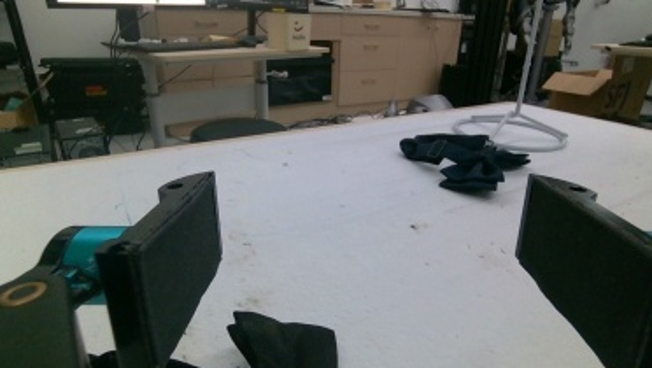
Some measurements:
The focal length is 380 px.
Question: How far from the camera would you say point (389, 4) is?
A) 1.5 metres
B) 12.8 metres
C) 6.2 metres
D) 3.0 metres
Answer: D

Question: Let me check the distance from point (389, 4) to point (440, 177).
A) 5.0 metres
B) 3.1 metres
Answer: B

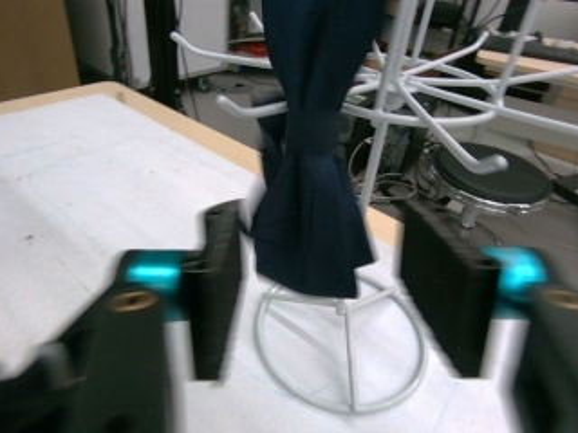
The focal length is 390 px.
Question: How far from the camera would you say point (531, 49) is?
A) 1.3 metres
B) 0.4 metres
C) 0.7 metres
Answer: A

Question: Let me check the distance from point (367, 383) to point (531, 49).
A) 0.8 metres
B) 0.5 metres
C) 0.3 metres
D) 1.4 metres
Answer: D

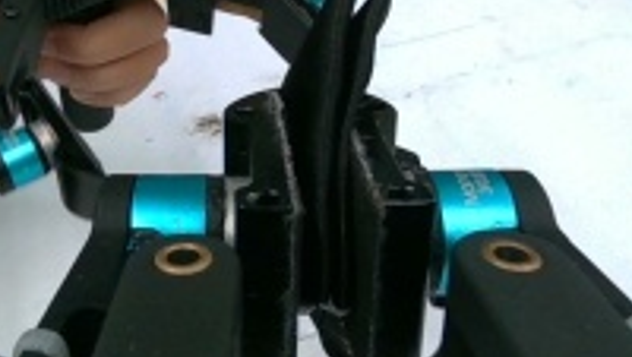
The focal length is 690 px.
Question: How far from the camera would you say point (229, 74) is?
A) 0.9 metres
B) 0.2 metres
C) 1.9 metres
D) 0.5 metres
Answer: D

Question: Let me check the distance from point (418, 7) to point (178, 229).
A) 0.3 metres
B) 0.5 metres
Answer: B

